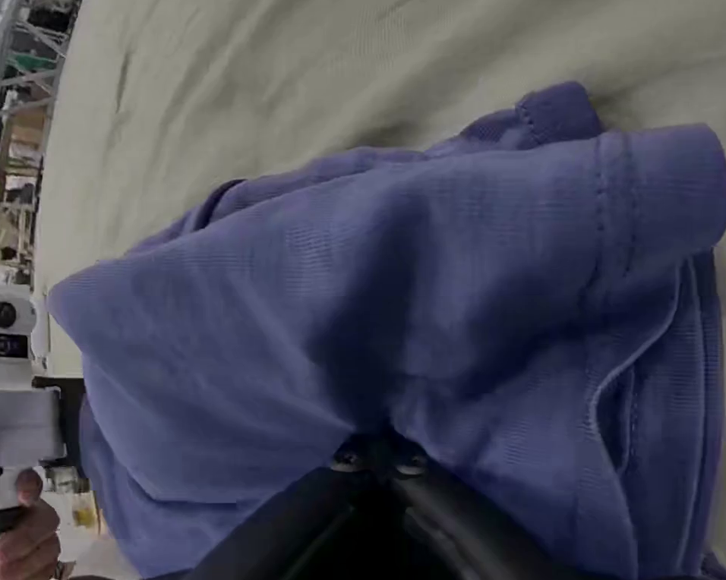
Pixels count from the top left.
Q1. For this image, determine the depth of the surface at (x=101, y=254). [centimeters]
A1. about 34.4 centimeters

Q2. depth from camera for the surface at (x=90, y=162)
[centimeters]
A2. about 40.6 centimeters

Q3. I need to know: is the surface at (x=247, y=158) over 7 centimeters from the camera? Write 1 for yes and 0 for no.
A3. 1

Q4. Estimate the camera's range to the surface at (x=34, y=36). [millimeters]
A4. about 5368 millimeters

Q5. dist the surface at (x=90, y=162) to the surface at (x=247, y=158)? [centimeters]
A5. about 36.1 centimeters

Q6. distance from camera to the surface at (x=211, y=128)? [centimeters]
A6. about 19.1 centimeters

